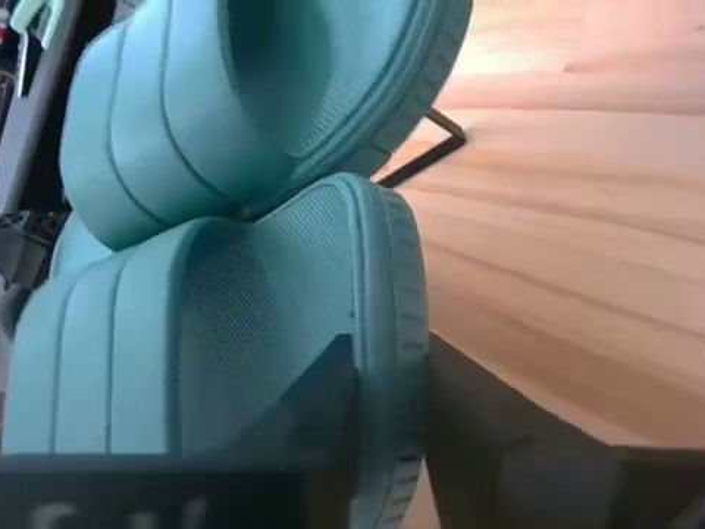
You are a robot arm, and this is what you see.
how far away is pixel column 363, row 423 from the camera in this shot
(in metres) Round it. 0.09 metres.
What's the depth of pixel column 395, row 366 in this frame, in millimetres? 94 millimetres.
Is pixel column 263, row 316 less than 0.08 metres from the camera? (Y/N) N.
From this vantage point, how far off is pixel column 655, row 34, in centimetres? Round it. 24 centimetres.
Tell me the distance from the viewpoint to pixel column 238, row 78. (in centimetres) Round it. 13 centimetres.
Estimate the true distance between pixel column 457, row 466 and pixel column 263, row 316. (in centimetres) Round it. 6 centimetres.
